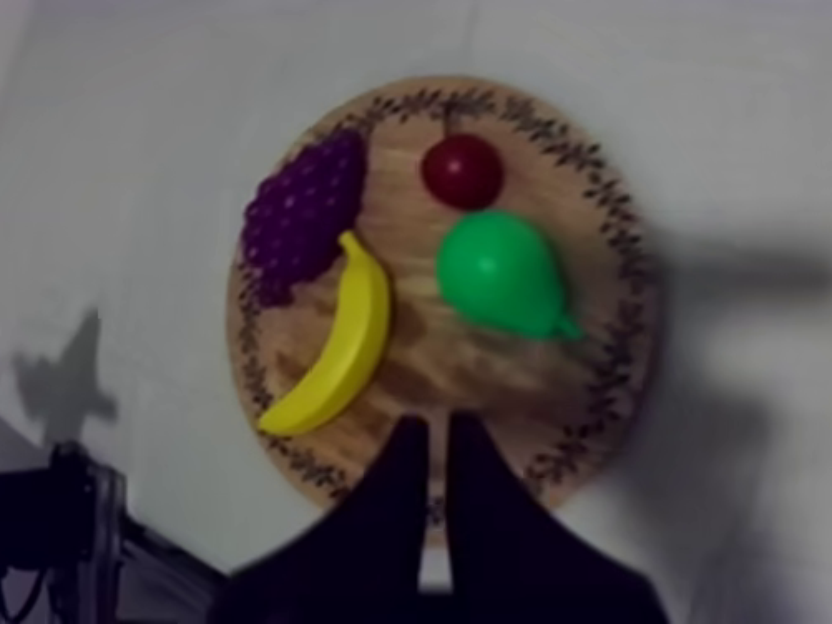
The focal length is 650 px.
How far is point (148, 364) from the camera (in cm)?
50.9
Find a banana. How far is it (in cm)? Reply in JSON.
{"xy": [336, 341], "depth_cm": 39.8}
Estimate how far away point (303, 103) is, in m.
0.47
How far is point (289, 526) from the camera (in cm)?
44.3
